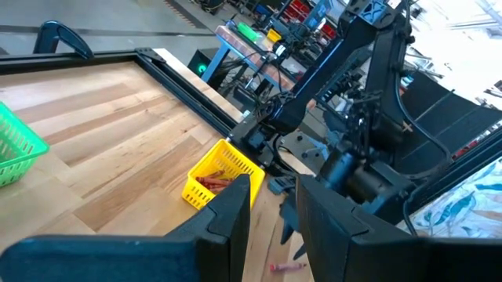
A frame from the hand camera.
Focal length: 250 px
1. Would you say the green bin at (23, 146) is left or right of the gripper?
Left.
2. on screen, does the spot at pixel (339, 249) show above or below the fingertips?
Below.
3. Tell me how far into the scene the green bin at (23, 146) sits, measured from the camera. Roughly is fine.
281 millimetres.
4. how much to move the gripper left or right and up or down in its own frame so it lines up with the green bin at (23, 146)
267 millimetres left / 44 millimetres down.
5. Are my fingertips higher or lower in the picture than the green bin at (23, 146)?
Lower.
